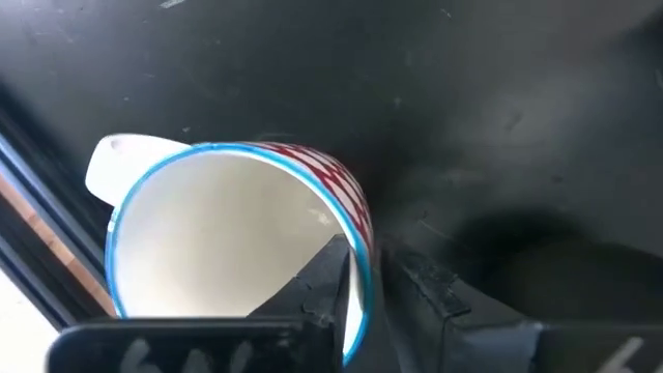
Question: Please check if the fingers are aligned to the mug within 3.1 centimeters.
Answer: No

